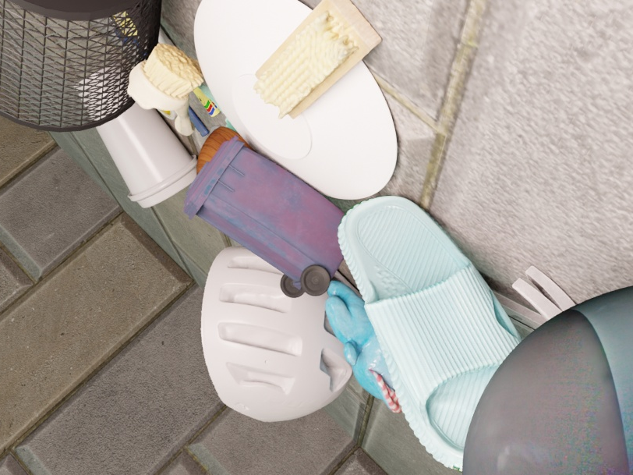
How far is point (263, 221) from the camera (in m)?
0.666
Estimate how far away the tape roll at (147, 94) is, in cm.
105.8
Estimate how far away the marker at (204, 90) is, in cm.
89.0
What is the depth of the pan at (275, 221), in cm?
103.0
